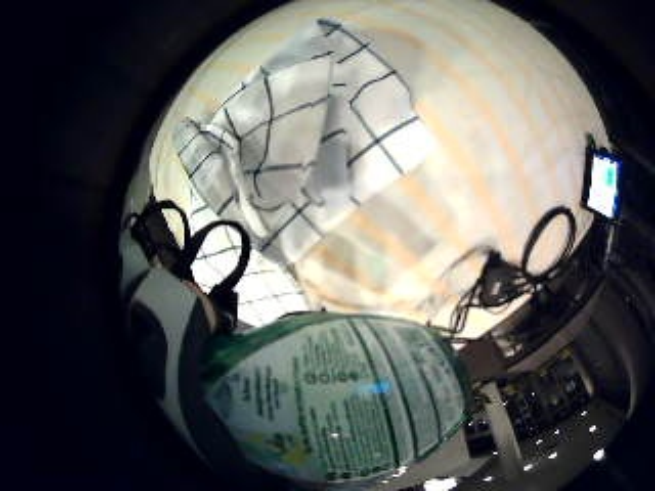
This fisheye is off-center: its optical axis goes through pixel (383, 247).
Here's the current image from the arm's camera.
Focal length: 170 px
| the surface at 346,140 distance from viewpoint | 13.6 cm. |
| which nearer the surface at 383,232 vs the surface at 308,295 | The surface at 383,232. |
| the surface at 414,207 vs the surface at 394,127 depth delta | 4.8 cm. |
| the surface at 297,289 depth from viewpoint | 22.0 cm. |
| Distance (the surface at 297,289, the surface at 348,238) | 11.3 cm. |
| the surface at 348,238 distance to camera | 19.8 cm. |
